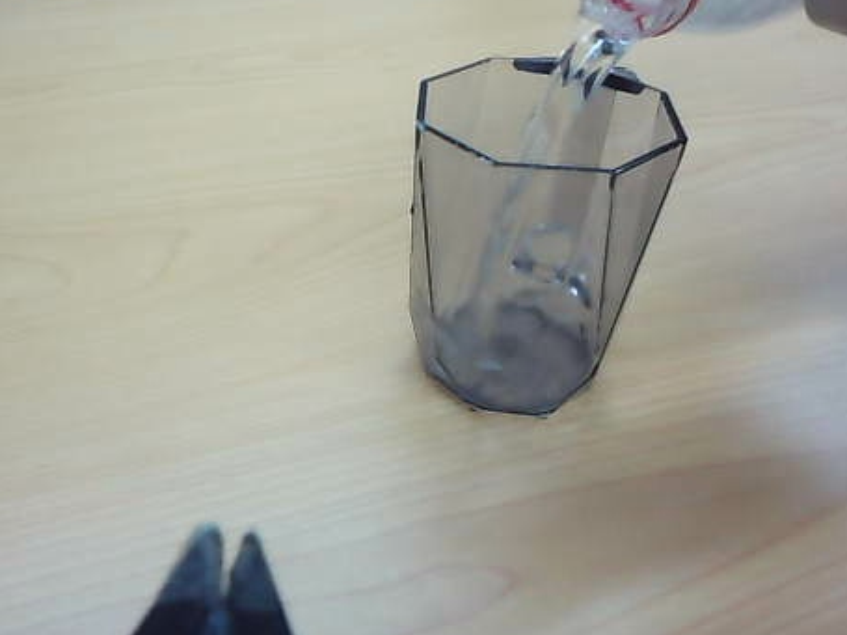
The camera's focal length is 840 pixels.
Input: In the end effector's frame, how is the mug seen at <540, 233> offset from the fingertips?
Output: You'd move 74 millimeters to the right, 41 millimeters down and 148 millimeters forward.
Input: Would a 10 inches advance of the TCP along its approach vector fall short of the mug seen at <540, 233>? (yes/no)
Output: no
